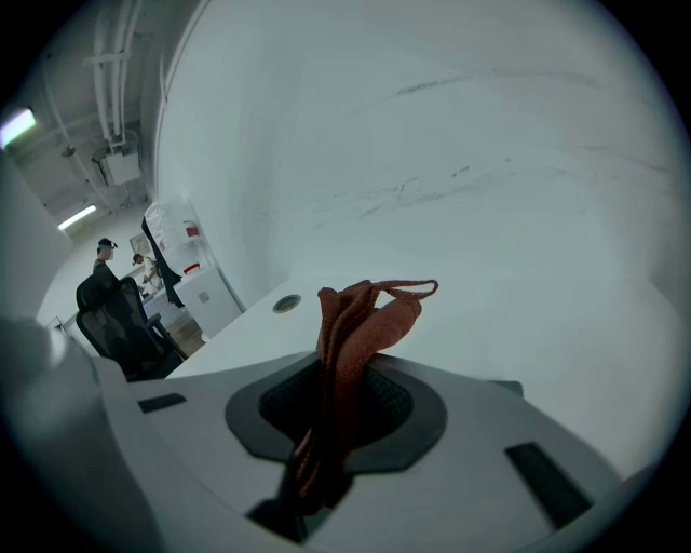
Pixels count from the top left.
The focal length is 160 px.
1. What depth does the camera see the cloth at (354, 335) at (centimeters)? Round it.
9 centimeters
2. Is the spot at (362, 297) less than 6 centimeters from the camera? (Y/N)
N
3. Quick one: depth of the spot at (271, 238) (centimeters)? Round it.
44 centimeters
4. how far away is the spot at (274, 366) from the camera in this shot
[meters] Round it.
0.08 meters
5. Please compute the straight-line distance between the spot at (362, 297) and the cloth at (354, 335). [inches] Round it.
1 inch
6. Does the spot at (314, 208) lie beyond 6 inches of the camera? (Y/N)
Y
